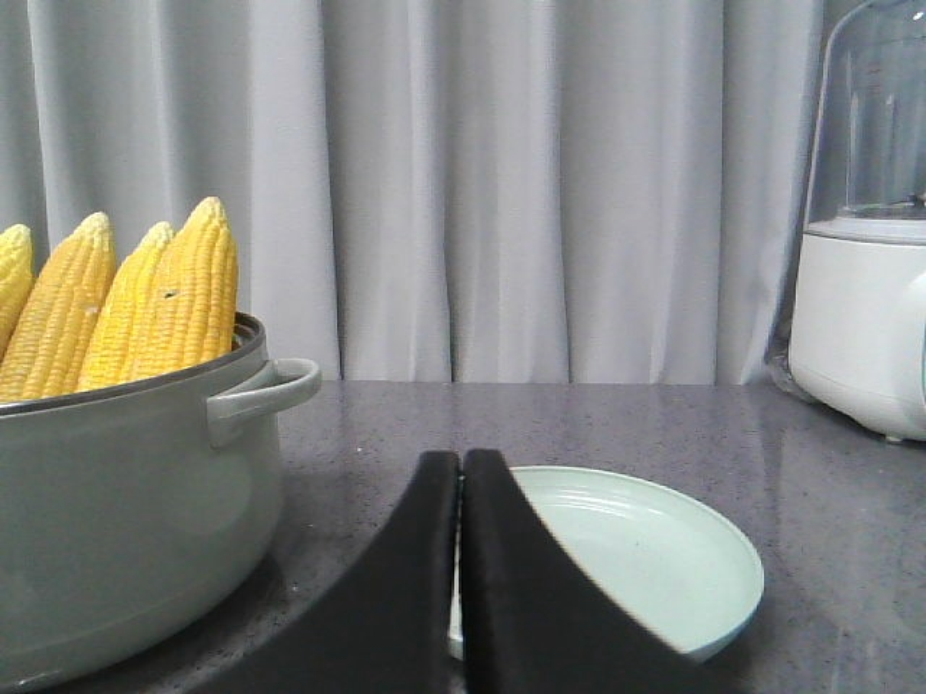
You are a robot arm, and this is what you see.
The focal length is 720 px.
Is the corn at (x=122, y=311) left or right of the robot hand?
left
Is the green plate at (x=666, y=557) left or right of the robot hand?
right
how far is the green plate at (x=666, y=557) in front of gripper along the direction its pointing
Give it in millimetres. No need to be exact.
217
Tool tip moves 200 millimetres along its heading. Still short of the corn at (x=122, y=311) afterwards?
Yes
